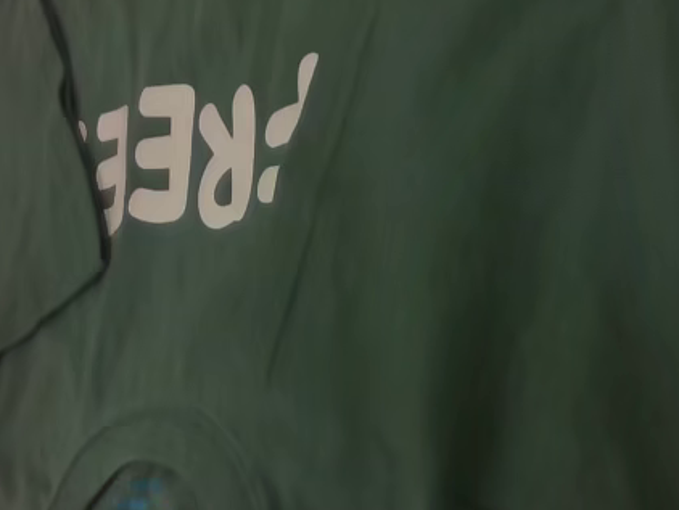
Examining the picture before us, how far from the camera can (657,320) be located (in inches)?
8.71

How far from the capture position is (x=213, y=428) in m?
0.342

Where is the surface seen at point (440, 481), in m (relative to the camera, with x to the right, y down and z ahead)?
(0.027, 0.061, 0.260)

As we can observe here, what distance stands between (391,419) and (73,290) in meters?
0.202

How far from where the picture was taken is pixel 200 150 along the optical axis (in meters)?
0.372

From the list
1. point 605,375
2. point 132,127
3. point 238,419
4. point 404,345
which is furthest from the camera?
point 132,127

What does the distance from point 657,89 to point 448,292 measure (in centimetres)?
7.6

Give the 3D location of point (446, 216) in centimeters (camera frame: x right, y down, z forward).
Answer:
(2.9, -1.1, 26.8)

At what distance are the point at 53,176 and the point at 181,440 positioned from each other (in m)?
0.156

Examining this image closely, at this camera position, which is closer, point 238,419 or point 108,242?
point 238,419

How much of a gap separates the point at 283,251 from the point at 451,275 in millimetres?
79

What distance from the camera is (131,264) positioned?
0.399 m

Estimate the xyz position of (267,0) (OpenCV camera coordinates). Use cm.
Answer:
(-2.5, -8.9, 35.1)

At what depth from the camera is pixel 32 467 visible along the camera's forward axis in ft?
1.433

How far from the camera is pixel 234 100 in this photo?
35.9cm

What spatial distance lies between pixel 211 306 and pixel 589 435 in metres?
0.165

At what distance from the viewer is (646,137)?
0.229m

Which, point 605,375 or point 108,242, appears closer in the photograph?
point 605,375

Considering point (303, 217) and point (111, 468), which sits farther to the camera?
point (111, 468)

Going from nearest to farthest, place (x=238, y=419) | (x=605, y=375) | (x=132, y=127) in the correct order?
(x=605, y=375) → (x=238, y=419) → (x=132, y=127)

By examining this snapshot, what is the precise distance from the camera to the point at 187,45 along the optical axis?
0.386m

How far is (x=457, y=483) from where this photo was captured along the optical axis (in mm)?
256

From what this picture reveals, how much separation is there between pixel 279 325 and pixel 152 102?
12.7 cm
